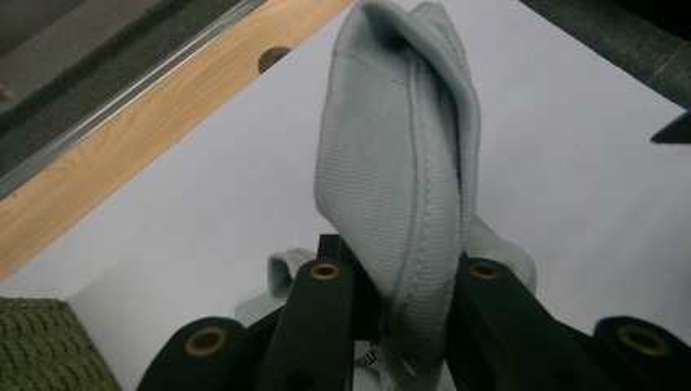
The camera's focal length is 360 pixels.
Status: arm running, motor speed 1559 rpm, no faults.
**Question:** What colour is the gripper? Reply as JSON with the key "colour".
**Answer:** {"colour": "black"}

**Question:** Quick sanity check: point (343,181) more than 3 centimetres out from the camera? (Y/N)
**Answer:** Y

**Question:** What's the range from the camera to the point at (400,178)? No need to be exact. Answer in a sentence.
**Answer:** The depth of the point at (400,178) is 8 centimetres.

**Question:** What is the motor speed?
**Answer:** 1559 rpm

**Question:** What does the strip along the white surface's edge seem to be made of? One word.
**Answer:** Wood

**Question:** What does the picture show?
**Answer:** A black robotic gripper is holding up a pale grey piece of fabric above a white surface with a wooden edge.

